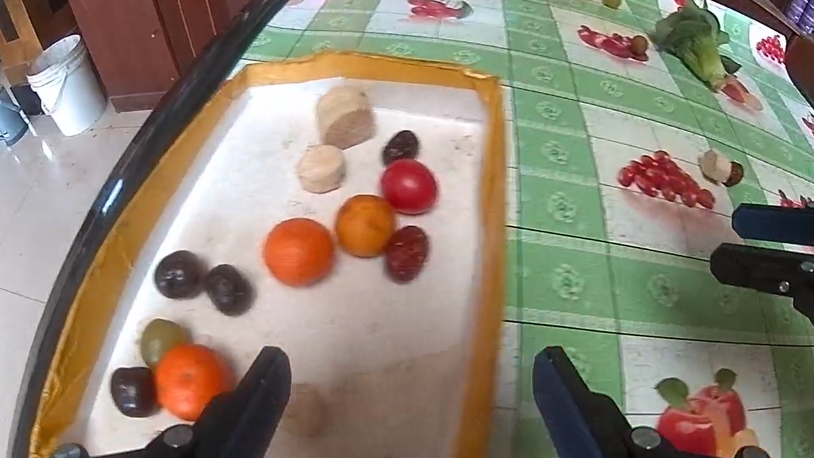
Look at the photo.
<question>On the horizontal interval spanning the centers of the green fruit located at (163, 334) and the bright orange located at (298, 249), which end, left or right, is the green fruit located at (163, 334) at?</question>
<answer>Left.</answer>
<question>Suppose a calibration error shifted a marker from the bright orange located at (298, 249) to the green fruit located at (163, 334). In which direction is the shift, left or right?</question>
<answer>Left.</answer>
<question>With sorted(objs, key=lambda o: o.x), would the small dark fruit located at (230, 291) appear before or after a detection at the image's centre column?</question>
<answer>Before.</answer>
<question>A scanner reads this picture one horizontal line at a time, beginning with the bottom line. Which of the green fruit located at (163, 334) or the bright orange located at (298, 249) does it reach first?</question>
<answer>The green fruit.</answer>
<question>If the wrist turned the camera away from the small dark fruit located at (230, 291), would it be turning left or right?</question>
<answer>Right.</answer>
